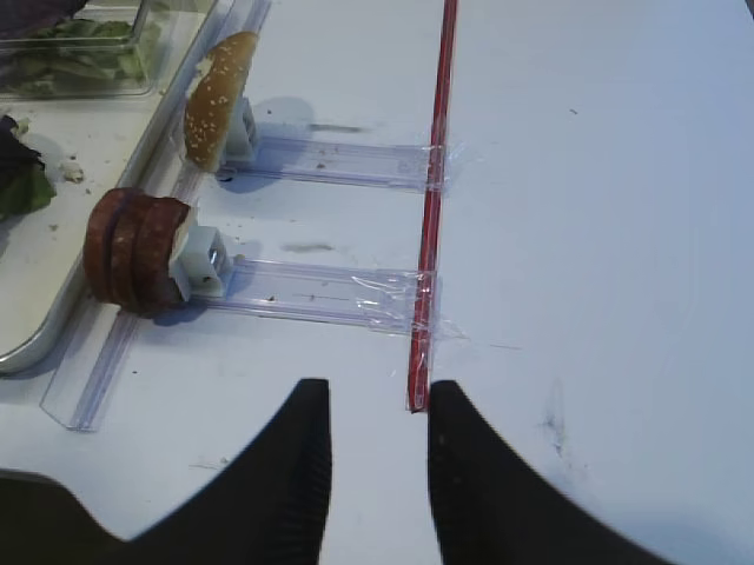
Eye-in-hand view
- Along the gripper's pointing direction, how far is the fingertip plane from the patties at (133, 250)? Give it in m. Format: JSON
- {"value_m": 0.173}
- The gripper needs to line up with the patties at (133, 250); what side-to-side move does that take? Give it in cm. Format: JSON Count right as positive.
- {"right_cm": -12.2}
